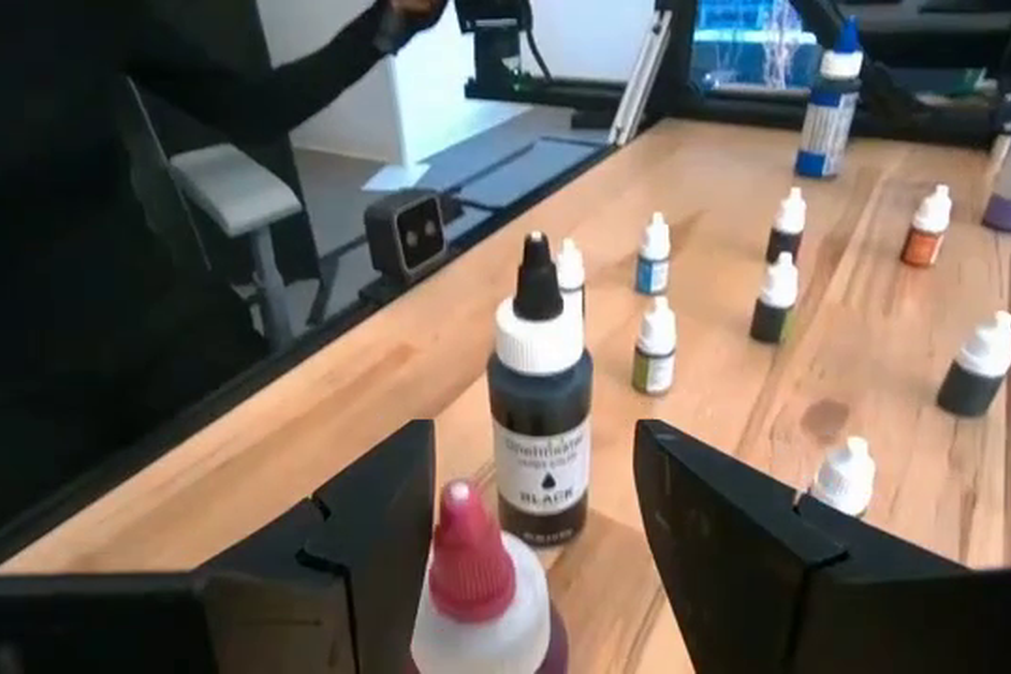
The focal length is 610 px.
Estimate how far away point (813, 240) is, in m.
0.419
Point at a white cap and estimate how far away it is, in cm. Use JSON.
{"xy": [841, 487], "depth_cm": 20.1}
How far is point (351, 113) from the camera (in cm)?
301.4
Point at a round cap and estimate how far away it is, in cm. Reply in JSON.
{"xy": [658, 326], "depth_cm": 28.1}
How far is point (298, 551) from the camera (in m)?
0.062
